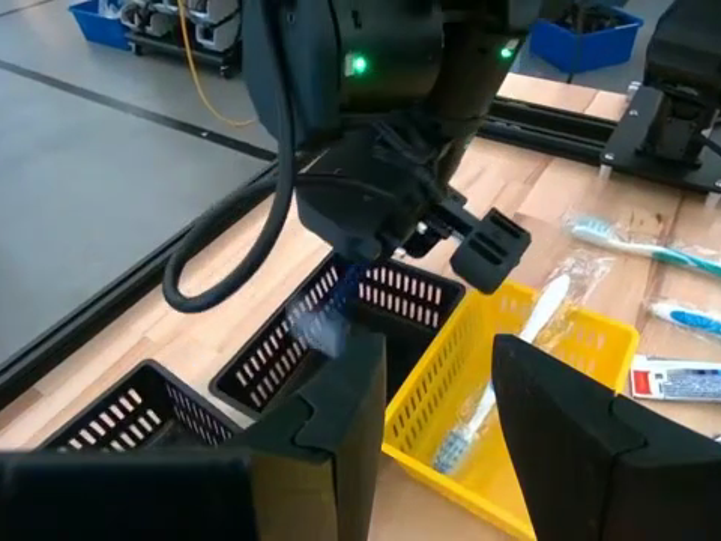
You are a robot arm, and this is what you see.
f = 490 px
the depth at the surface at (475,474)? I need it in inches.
12.0 inches
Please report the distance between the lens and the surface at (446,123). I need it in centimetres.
24.2 centimetres
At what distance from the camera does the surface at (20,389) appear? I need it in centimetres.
39.7 centimetres
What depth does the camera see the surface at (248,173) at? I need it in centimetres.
224.1 centimetres
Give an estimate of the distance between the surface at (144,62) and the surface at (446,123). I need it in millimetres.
3614 millimetres
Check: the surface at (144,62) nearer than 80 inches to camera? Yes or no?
no
